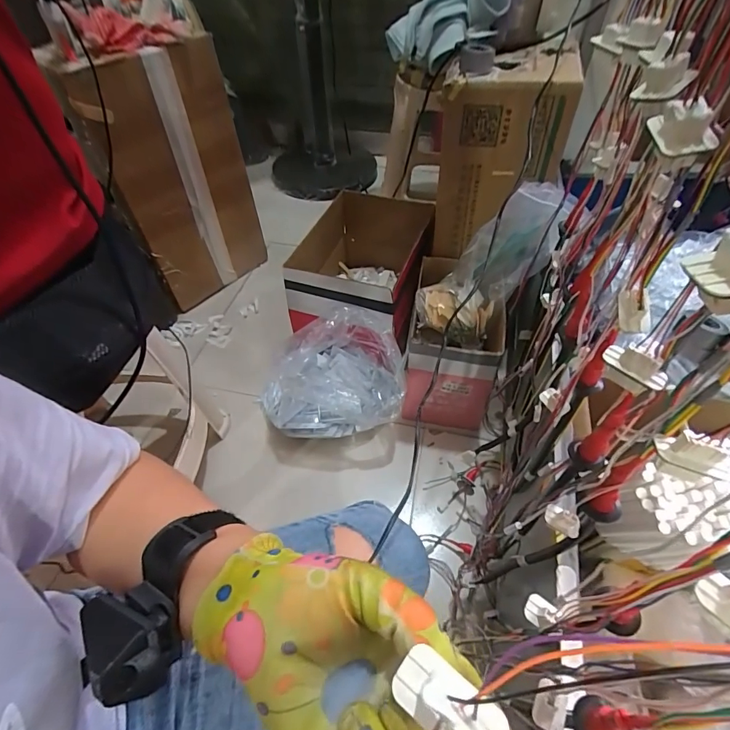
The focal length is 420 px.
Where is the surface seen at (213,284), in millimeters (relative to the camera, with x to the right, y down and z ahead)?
(-446, -238, 1222)

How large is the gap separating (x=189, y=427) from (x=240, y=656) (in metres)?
0.634

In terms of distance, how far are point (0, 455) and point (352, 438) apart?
72.5 cm

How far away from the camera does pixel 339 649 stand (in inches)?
7.49

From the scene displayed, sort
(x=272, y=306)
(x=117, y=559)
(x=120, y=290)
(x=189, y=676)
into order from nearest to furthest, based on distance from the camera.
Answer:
(x=117, y=559), (x=189, y=676), (x=120, y=290), (x=272, y=306)

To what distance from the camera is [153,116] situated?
0.893 m

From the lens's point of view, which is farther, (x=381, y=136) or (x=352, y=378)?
(x=381, y=136)

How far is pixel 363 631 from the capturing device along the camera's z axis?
19.1 centimetres

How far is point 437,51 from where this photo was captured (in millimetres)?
1169

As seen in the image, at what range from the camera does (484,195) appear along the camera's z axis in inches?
33.09

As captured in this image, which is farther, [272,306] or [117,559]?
[272,306]

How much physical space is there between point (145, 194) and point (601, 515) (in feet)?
3.765

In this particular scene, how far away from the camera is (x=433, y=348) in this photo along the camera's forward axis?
75.8cm

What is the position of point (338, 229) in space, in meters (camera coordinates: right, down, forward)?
(-0.076, -0.387, 1.187)

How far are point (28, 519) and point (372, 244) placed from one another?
3.461 feet

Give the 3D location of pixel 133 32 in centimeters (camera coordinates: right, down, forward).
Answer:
(-45.5, -65.3, 81.7)

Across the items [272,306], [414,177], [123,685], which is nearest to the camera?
[123,685]

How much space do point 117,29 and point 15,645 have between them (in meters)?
1.070

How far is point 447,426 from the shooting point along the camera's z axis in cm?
92.9

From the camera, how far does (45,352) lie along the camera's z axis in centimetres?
40.3

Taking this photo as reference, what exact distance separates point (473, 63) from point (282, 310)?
2.311 feet

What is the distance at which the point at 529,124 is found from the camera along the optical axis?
2.407 ft

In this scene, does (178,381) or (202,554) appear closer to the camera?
(202,554)
